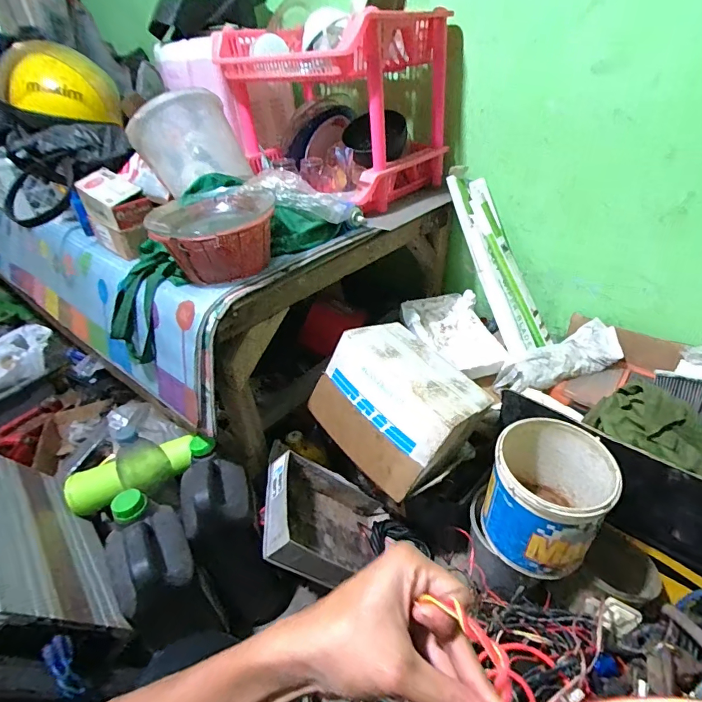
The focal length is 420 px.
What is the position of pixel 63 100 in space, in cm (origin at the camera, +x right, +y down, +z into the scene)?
(-59.0, -51.8, 88.9)

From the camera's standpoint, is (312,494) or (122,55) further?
(122,55)

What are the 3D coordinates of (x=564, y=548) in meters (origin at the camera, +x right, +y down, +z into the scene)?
(0.324, 0.298, 0.627)

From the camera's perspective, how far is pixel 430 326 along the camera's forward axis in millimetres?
1054

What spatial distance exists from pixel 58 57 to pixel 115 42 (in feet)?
2.912

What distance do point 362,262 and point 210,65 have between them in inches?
24.74

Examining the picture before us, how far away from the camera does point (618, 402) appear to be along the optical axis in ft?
2.521

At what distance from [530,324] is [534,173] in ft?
1.122

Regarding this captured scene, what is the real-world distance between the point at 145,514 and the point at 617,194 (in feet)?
3.519

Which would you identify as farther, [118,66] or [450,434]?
[118,66]

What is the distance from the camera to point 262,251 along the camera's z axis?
2.330 ft

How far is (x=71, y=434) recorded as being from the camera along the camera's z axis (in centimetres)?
126.9

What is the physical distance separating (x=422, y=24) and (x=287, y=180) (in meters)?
0.432

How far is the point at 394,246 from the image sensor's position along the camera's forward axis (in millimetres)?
945

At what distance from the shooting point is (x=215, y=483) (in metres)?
0.746

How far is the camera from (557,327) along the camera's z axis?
3.389ft

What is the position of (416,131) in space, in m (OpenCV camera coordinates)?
(0.167, -0.558, 1.041)

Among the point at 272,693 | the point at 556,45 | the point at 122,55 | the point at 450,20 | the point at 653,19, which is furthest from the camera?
the point at 122,55

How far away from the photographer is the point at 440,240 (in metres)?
1.078

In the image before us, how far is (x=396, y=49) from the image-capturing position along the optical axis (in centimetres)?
86.6

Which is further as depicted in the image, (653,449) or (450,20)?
(450,20)

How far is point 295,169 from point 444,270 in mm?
481

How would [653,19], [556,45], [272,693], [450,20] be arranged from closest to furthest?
[272,693], [653,19], [556,45], [450,20]
